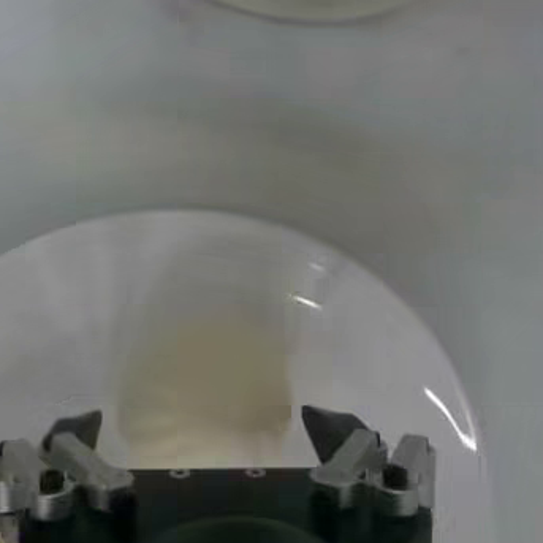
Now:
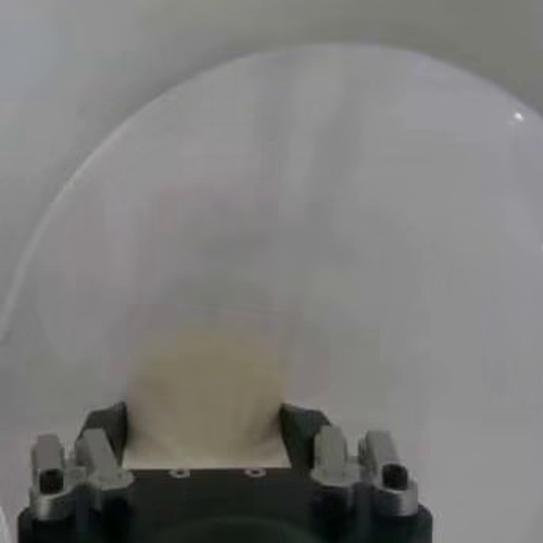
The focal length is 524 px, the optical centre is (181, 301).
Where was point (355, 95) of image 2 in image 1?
[190, 256]
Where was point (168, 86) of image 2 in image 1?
[9, 236]
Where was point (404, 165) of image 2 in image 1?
[247, 317]
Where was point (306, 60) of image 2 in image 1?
[135, 227]
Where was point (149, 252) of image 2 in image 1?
out of view
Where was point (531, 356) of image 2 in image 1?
hidden
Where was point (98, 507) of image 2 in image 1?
on the gripper
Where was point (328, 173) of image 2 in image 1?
[169, 325]
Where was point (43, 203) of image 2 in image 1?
out of view
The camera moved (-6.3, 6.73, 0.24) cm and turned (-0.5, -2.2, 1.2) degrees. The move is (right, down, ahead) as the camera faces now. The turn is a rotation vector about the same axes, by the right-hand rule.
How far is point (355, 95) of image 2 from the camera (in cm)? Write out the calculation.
Match in image 1: (190, 256)
Lens distortion: small
Without the rotation = (190, 256) rotated by (0.5, 2.2, -1.2) degrees = (209, 251)
Shift in y = 251 - 95 = 156 px
Pixels from centre = 251 - 301 = -50 px
Depth = (focal length * move down - pixels from centre * move ahead) / shift = (524 * 6.73 - (-50) * 0.24) / 156 = (3526.52 - (-12)) / 156 = 3538.52 / 156 = 22.7 cm
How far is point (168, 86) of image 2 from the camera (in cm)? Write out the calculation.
Match in image 1: (9, 236)
Lens distortion: small
Without the rotation = (9, 236) rotated by (0.5, 2.2, -1.2) degrees = (29, 236)
Shift in y = 236 - 86 = 150 px
Pixels from centre = 236 - 301 = -65 px
Depth = (focal length * move down - pixels from centre * move ahead) / shift = (524 * 6.73 - (-65) * 0.24) / 150 = (3526.52 - (-15.6)) / 150 = 3542.12 / 150 = 23.6 cm
